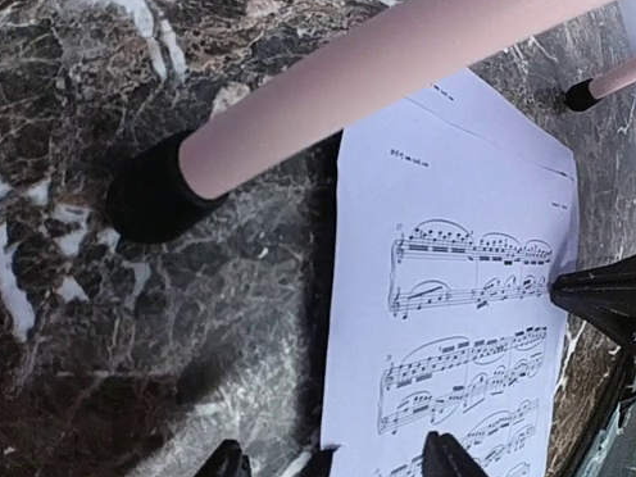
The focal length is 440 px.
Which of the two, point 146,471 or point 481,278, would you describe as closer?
point 146,471

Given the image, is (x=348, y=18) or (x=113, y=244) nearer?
(x=113, y=244)

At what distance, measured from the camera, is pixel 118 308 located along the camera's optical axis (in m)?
0.10

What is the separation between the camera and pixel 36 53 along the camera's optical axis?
3.19 inches

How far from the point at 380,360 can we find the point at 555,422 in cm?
21.9

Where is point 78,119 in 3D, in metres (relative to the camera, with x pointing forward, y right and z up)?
(0.089, -0.056, 0.027)

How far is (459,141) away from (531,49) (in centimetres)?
11.8

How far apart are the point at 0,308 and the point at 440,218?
5.91 inches

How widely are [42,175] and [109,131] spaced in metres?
0.02

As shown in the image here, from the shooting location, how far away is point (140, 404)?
0.328 ft

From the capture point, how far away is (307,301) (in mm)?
132

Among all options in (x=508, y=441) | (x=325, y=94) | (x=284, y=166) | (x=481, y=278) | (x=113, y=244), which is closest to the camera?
(x=325, y=94)

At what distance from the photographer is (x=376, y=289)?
0.15 m

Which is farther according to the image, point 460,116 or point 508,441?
point 508,441

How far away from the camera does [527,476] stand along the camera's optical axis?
9.42 inches

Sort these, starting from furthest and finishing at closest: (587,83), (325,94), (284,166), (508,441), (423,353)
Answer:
(587,83) → (508,441) → (423,353) → (284,166) → (325,94)

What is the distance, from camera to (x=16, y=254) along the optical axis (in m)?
0.08

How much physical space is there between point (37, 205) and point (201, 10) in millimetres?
67

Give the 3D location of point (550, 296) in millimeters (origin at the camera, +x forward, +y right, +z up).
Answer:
(243, 142, -37)

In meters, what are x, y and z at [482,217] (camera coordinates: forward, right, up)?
(0.189, 0.074, 0.009)

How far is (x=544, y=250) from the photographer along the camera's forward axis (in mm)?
235

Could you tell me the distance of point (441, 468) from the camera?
8.2 cm

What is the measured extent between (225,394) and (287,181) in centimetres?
6.3
